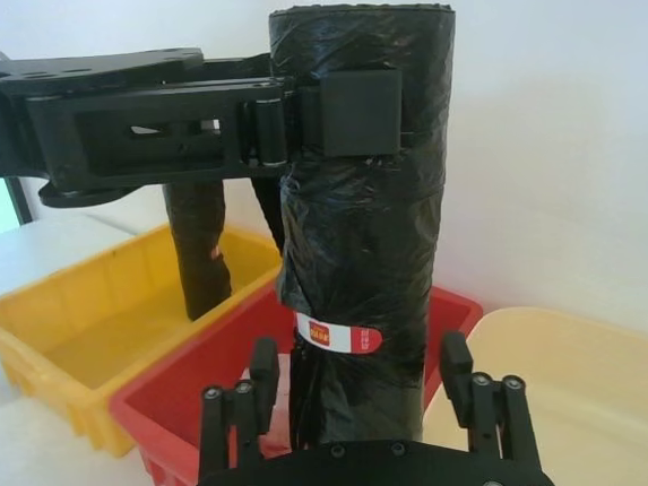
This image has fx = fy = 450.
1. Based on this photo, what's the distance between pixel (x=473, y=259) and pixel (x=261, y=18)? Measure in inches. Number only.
11.9
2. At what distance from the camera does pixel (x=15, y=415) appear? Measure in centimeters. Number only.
36.6
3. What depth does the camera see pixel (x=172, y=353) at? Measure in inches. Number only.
12.9
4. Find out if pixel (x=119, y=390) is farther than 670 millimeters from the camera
No
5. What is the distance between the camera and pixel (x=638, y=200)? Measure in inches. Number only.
11.9
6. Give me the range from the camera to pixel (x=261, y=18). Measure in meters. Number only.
0.429
